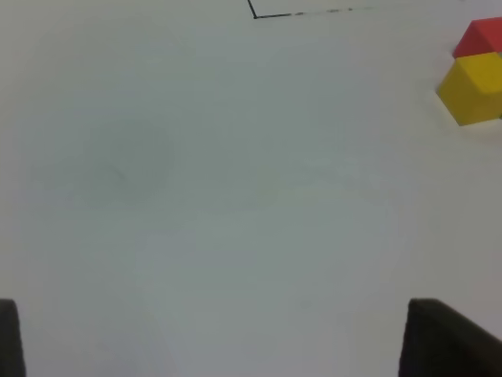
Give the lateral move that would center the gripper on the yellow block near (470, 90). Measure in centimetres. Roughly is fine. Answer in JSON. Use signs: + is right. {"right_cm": 20}
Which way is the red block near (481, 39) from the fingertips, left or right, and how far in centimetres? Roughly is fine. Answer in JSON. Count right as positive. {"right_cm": 22}
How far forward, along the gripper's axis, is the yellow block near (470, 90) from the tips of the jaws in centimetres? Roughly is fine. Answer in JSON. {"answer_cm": 33}
